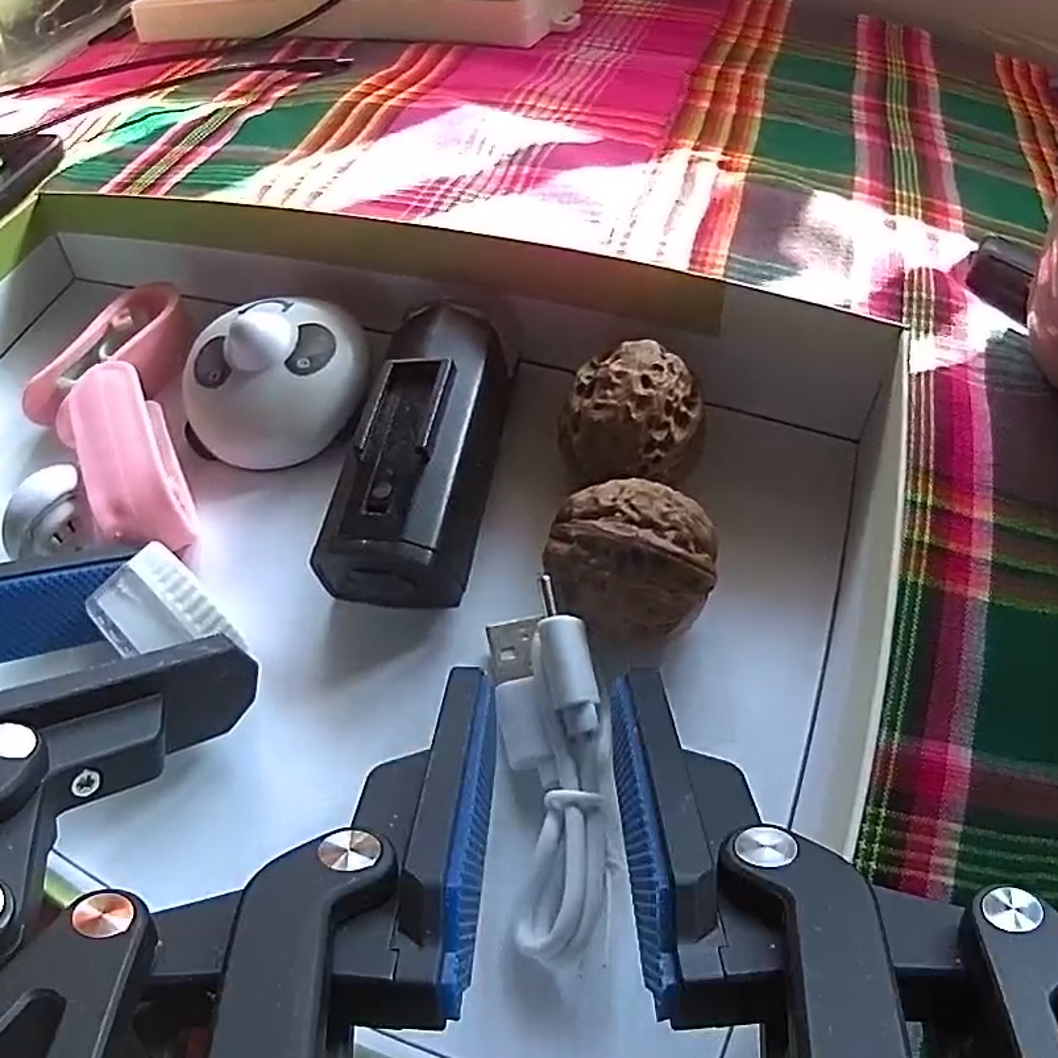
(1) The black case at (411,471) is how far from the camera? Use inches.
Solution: 5.7in
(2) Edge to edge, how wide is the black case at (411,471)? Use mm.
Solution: 28mm
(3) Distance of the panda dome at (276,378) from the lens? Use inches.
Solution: 6.5in
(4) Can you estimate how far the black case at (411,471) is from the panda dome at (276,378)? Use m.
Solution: 0.044m
